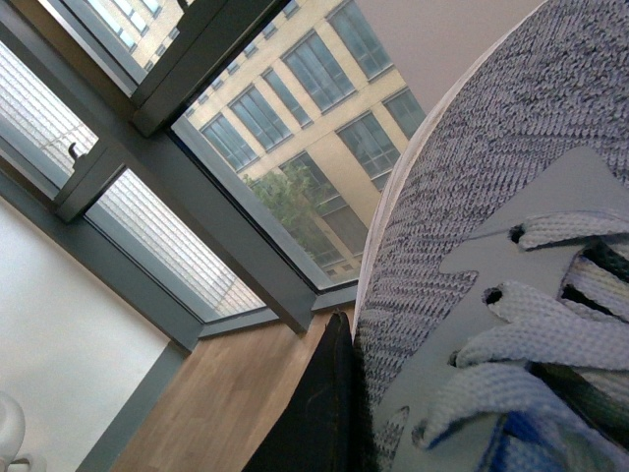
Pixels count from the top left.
is the point at (552, 101) more distant from the lens than the point at (561, 325)
(Y/N) -> Y
What's the distance from my viewpoint to the point at (339, 364)? -> 7.3 centimeters
Along the viewing direction, how far away is the point at (443, 253)? -> 8.2 centimeters
depth of the point at (521, 103) -> 9.1 centimeters
What's the camera's distance to the point at (391, 456)? -> 6.5 centimeters
Tell me the distance from the viewpoint to the point at (352, 383). -> 7.6 centimeters
